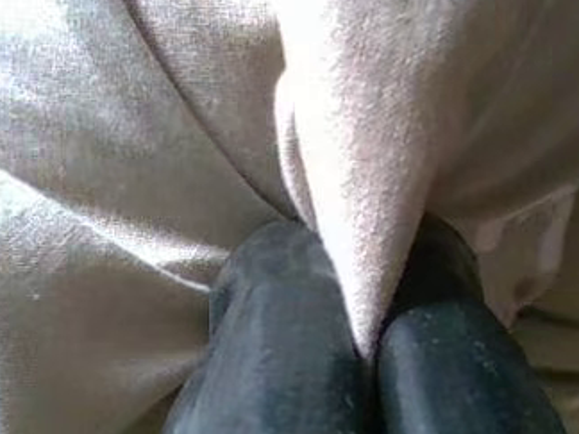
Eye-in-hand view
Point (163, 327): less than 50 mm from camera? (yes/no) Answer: No.
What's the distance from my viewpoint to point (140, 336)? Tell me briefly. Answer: Looks like 93 mm.
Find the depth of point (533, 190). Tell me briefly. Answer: About 97 mm.
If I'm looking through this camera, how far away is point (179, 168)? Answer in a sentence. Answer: I'd estimate 89 mm.
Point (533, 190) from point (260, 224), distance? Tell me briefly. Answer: Around 38 mm.
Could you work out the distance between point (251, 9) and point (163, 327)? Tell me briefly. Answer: Looks like 42 mm.
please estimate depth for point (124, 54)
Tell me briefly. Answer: 86 mm.
